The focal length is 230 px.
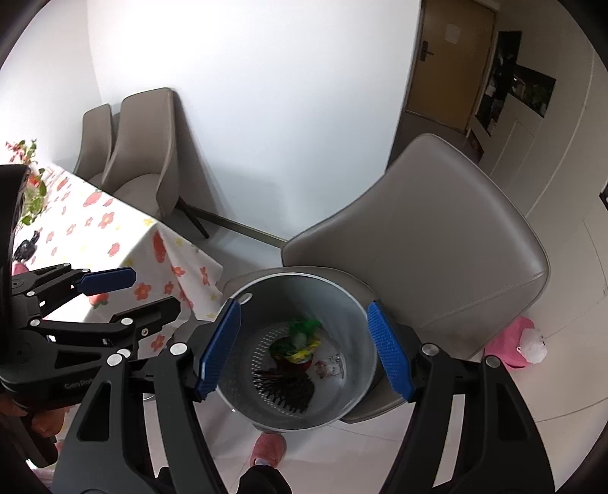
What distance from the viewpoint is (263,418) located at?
27.8cm

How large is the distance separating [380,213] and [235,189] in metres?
0.784

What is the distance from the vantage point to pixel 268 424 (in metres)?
0.233

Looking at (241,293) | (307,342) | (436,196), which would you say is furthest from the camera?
(307,342)

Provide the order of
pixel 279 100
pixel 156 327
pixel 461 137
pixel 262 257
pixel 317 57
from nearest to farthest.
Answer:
pixel 156 327 < pixel 317 57 < pixel 279 100 < pixel 262 257 < pixel 461 137

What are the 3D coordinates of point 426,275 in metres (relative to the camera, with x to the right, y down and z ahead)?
(0.248, 0.064, 0.422)

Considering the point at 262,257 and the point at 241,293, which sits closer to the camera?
the point at 241,293

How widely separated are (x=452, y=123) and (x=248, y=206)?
3.352m

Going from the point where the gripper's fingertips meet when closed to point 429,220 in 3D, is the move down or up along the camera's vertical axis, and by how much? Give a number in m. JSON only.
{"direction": "up", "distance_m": 0.082}

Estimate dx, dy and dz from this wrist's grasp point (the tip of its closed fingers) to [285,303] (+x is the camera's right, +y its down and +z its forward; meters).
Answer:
(-0.035, 0.073, 0.293)

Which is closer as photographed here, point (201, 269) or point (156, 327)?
point (156, 327)

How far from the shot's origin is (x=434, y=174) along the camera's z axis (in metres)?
0.372

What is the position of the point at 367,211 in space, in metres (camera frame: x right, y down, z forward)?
(0.147, -0.076, 0.522)

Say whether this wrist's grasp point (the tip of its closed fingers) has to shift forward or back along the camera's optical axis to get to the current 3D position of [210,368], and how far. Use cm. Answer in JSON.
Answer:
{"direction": "back", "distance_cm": 5.7}

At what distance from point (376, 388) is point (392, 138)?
66.8 cm

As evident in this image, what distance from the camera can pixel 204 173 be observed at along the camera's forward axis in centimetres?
106.5

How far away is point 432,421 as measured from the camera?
44 millimetres

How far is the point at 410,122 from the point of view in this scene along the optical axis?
261.9 centimetres

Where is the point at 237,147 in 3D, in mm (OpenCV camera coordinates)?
(-270, -393, 866)

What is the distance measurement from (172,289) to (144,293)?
8.8 cm

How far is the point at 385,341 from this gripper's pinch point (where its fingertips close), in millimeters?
51

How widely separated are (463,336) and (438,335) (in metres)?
0.065

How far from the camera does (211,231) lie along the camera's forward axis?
1350 millimetres

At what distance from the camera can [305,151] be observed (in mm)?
774

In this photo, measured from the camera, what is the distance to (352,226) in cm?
56.1

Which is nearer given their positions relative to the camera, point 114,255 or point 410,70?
point 114,255

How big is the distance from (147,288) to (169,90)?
82.1cm
